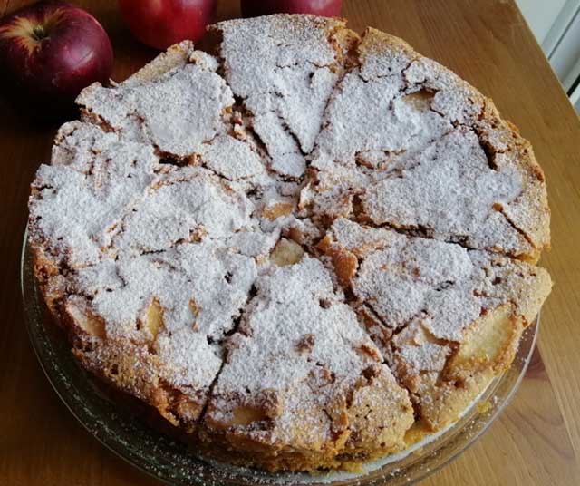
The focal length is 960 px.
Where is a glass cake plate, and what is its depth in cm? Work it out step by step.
Position in the image: (209, 471)
Edge pixels: (57, 391), (467, 445)
Size in the image = √((467 - 57)² + (445 - 391)²) = 414 px
Physical size ≈ 19.5 cm
Distance from the camera = focal length × physical size / size in the image = 960 × 19.5 / 414 = 45.2 cm
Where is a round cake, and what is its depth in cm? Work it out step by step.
Position in the image: (293, 243)
Edge pixels: (32, 214), (546, 272)
Size in the image = √((546 - 32)² + (272 - 214)²) = 517 px
Physical size ≈ 25.7 cm
Distance from the camera = focal length × physical size / size in the image = 960 × 25.7 / 517 = 47.7 cm
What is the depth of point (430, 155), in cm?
50.6
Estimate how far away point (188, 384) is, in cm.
43.5
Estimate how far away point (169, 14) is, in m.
0.59
